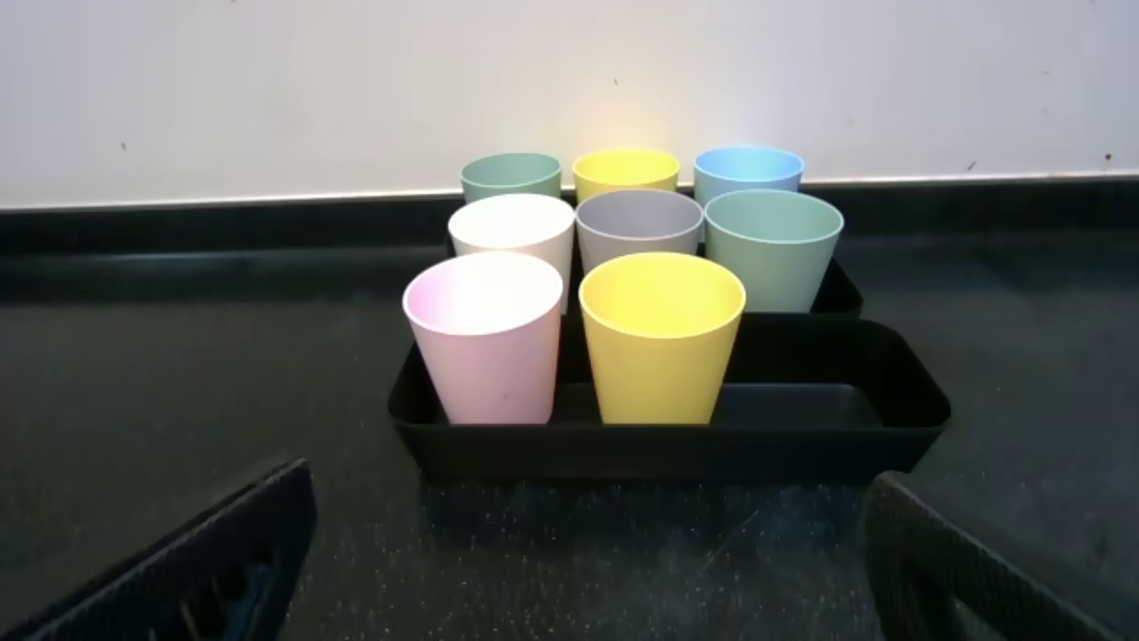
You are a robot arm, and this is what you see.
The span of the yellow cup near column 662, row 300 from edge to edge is 61 millimetres.
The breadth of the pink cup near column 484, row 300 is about 63 millimetres.
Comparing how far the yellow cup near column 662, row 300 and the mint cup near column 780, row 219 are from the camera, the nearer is the yellow cup.
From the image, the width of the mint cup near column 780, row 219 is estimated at 63 millimetres.
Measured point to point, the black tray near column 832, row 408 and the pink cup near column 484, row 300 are 196 millimetres apart.
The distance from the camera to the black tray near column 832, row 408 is 313 millimetres.
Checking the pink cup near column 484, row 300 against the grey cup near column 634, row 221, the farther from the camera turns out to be the grey cup.
